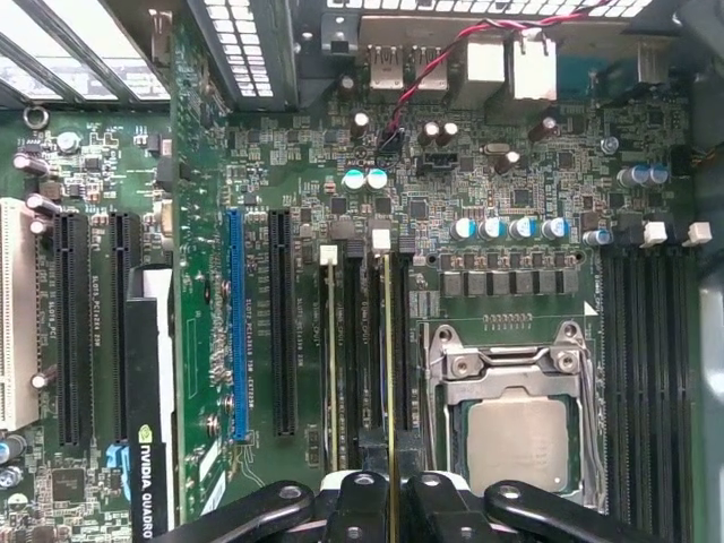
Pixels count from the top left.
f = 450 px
Checking: how far is the motherboard at pixel column 453, row 203 from my camera right now? [inches] Say it as you would aloud. Answer: eight inches
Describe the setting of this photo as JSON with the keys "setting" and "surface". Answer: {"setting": "inside an open computer case", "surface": "green circuit board"}
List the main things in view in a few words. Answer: Motherboard, processor, memory sticks, graphics card, expansion slots, wires, black gripper
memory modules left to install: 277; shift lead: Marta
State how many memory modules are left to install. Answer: 277 memory modules
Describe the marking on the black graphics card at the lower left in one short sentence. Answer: It has a green logo and the words NVIDIA QUADRO in white letters.
